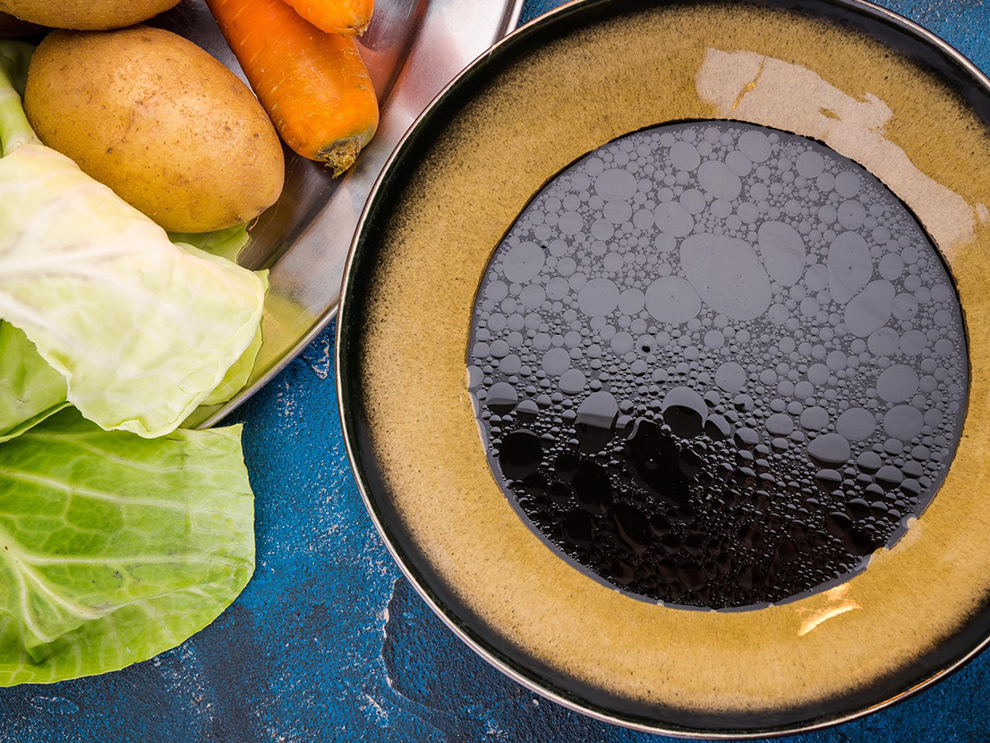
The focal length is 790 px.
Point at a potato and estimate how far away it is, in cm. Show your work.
Position in the image: (155, 124)
Edge pixels: (34, 55), (277, 194)
Span in the image = √((277 - 34)² + (194 - 55)²) = 280 px
Actual span ≈ 9.0 cm
Depth = focal length · actual span / span in the image = 790 · 9.0 / 280 = 25.4 cm
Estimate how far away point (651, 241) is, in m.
0.269
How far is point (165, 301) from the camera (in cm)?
25.4
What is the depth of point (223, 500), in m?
0.294
